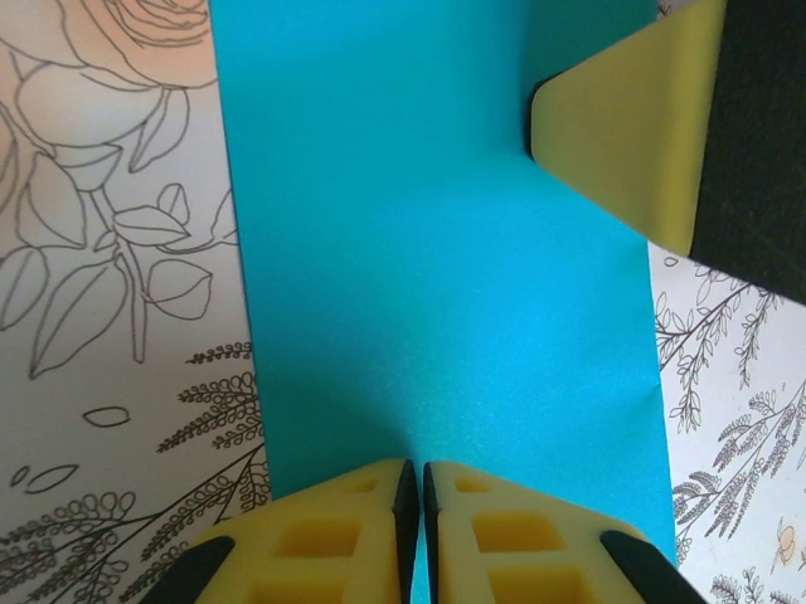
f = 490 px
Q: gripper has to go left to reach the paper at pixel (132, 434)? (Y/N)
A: Y
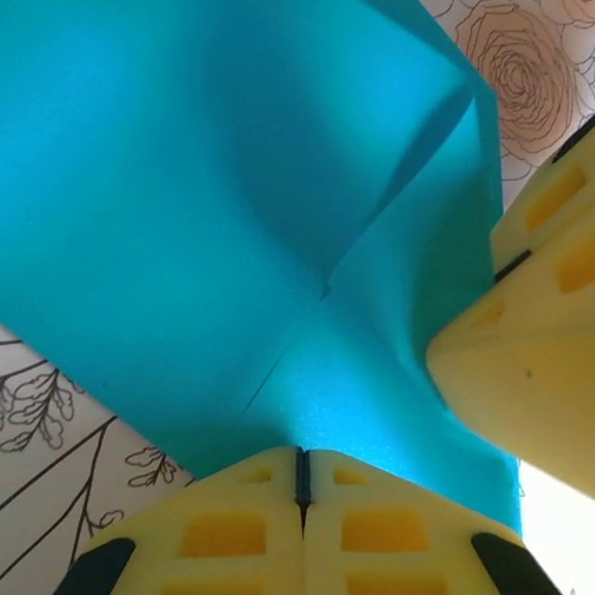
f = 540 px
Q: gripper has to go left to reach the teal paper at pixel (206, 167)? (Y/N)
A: Y
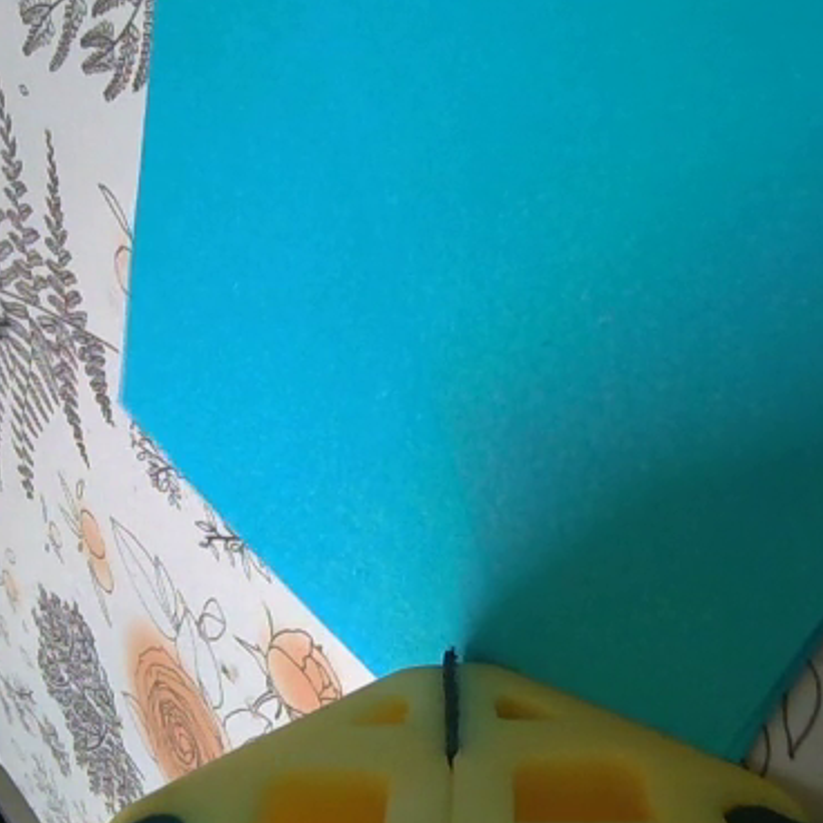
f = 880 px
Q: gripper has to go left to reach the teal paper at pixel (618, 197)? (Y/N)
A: N
